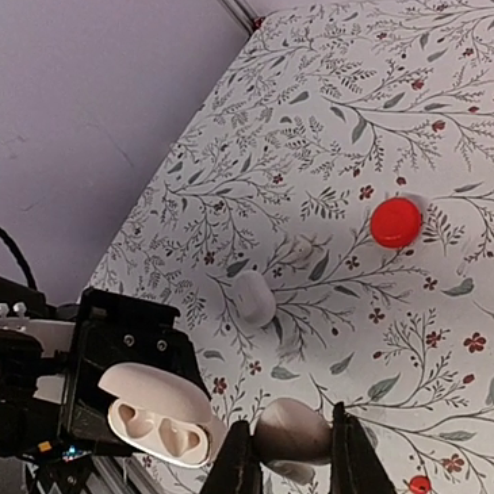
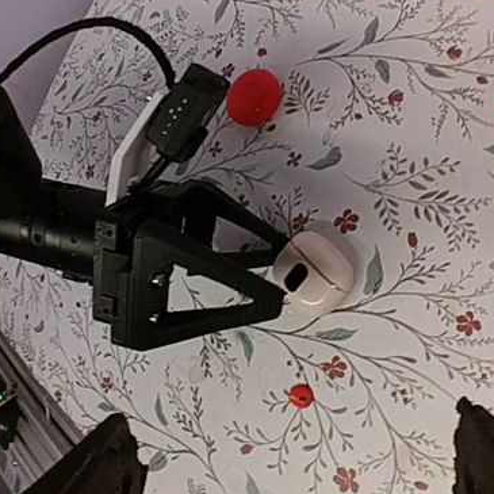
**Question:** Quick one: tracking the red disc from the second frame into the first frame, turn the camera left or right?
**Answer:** right

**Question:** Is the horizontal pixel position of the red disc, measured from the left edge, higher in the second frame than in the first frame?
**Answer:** no

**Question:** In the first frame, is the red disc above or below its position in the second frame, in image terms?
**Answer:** below

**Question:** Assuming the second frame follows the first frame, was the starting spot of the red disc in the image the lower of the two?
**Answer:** yes

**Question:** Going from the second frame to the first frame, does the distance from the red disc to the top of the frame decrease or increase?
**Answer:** increase

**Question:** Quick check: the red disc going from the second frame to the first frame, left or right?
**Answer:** right

